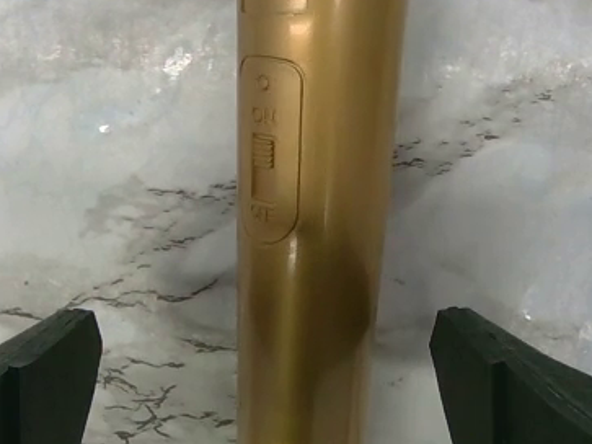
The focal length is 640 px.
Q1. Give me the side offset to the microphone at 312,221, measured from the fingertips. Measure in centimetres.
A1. Right by 1.0 cm

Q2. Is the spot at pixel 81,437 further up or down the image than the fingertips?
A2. Down

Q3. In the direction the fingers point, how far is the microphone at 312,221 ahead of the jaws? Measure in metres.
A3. 0.005 m

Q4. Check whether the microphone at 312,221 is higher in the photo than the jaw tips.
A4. Yes

